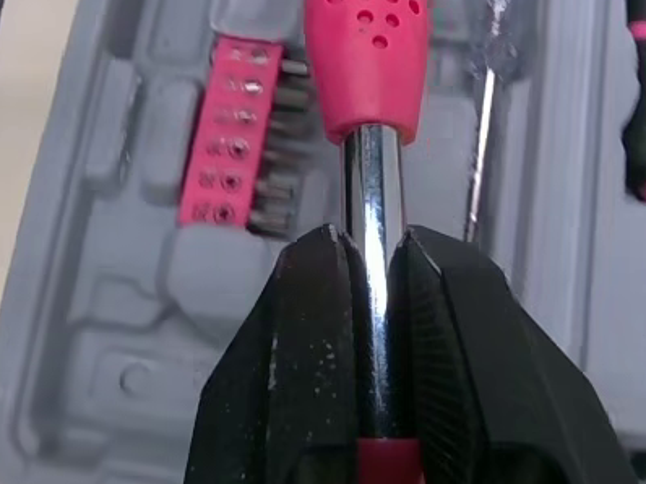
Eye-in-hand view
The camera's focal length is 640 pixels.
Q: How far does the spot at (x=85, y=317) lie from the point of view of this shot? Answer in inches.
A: 6.0 inches
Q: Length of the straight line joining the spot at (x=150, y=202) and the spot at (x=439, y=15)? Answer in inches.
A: 3.4 inches
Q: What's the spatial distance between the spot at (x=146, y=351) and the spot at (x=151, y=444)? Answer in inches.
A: 0.8 inches
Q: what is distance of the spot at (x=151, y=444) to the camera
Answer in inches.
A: 5.8 inches
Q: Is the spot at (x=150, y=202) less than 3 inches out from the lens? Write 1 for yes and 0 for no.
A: 0
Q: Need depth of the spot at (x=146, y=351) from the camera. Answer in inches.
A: 6.0 inches
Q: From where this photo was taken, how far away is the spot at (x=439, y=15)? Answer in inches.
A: 6.3 inches
